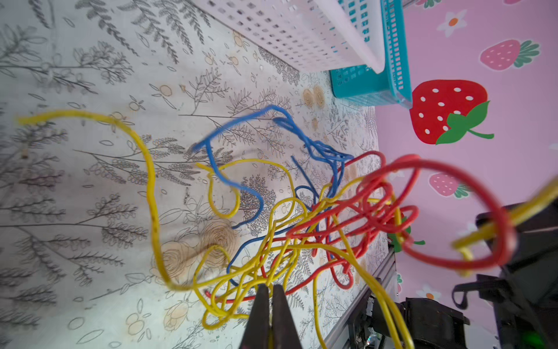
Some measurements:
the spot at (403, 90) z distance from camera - 47.8 cm
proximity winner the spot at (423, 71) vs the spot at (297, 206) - The spot at (297, 206)
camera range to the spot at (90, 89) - 12.0 cm
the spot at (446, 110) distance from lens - 55.5 cm
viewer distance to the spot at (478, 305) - 53.3 cm
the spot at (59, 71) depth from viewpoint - 11.1 cm
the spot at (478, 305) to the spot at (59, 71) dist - 88.9 cm
